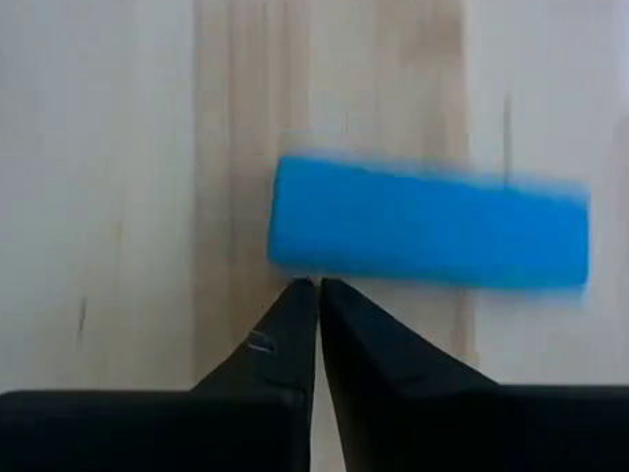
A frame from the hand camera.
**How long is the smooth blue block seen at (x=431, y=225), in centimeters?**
I make the smooth blue block seen at (x=431, y=225) about 7.2 cm.

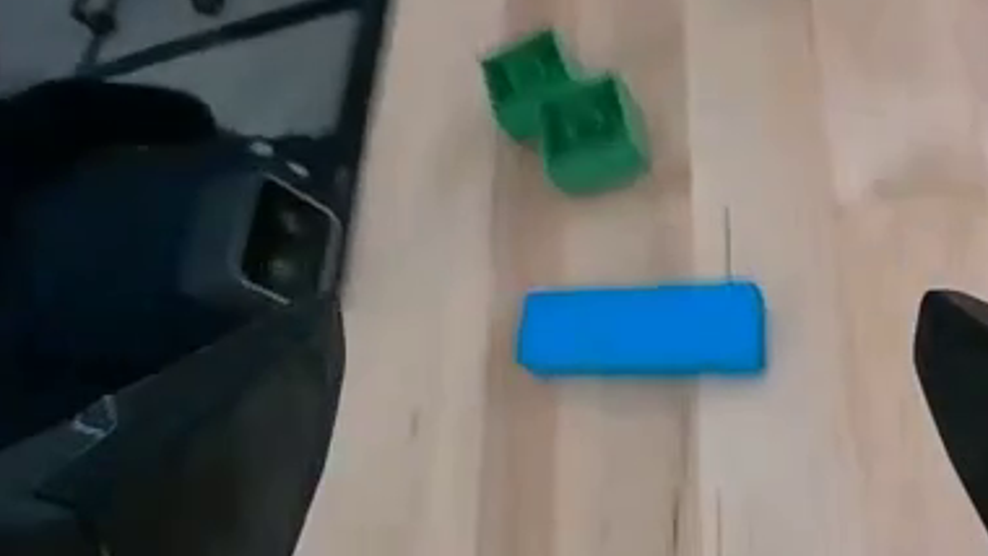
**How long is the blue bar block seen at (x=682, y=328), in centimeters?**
I make the blue bar block seen at (x=682, y=328) about 7.6 cm.

